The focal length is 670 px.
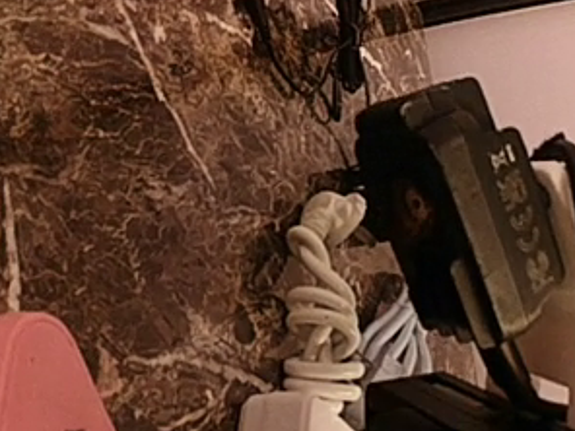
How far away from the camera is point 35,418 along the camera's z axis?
115 mm

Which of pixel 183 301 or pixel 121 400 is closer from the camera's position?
pixel 121 400

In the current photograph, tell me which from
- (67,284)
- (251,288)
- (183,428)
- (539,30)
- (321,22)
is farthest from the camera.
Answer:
(539,30)

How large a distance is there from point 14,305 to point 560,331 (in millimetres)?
131

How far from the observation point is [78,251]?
18.3 centimetres

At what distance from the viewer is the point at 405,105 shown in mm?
127

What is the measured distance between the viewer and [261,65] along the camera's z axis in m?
0.320

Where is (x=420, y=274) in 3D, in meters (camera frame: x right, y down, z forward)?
(0.029, 0.013, 0.144)

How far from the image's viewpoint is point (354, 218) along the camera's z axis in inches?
12.83

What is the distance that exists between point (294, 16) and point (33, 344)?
0.952 ft

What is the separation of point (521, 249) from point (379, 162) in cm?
3.5

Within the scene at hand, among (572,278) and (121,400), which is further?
(121,400)

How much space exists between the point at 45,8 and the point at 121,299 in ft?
0.294

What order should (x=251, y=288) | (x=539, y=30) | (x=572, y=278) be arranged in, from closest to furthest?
1. (x=572, y=278)
2. (x=251, y=288)
3. (x=539, y=30)

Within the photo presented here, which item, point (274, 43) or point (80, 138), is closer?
point (80, 138)

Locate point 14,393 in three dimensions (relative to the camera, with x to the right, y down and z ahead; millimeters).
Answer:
(-50, 30, 111)

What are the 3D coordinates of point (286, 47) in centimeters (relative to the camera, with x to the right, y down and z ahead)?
(-0.2, -9.0, 35.1)

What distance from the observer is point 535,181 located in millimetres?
126

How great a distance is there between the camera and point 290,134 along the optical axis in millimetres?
339

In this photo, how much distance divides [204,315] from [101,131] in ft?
0.252

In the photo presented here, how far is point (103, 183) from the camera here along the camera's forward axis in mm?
200

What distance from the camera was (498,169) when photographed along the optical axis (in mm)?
123

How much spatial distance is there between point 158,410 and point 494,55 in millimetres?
726
